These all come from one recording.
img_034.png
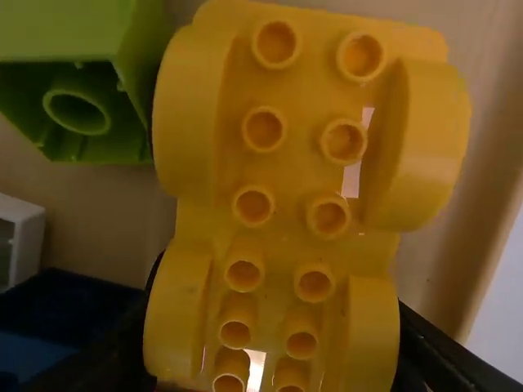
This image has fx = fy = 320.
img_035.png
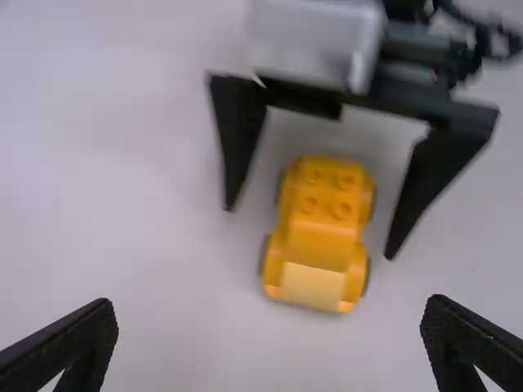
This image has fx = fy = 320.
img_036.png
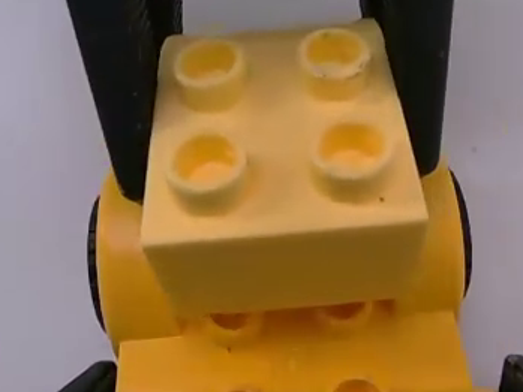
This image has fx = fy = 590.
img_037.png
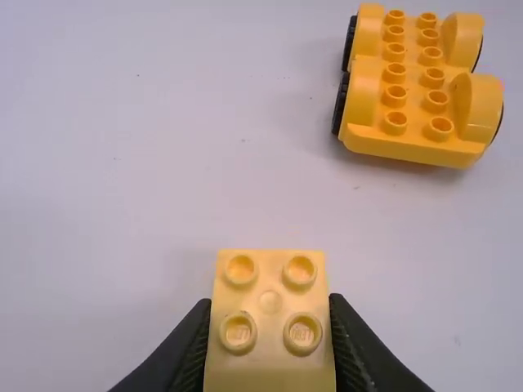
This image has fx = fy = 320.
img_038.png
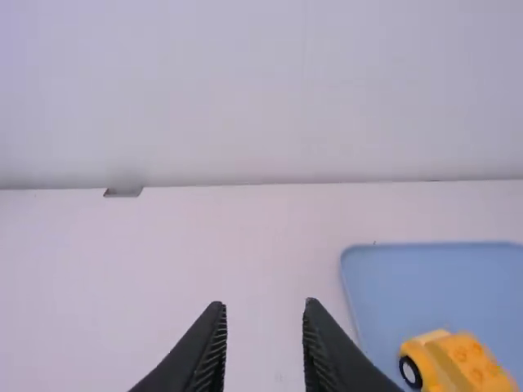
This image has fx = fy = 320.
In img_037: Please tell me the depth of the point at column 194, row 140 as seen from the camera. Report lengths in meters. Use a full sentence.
The camera is separated from the point at column 194, row 140 by 0.146 m.
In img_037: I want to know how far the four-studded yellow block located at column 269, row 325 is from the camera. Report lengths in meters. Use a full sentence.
The scene depth at the four-studded yellow block located at column 269, row 325 is 0.082 m.
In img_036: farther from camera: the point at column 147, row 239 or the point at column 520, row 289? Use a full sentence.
Out of the point at column 147, row 239 and the point at column 520, row 289, the one further from the camera is the point at column 520, row 289.
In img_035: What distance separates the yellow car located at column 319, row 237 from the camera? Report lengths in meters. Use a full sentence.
The yellow car located at column 319, row 237 has a depth from the camera of 0.159 m.
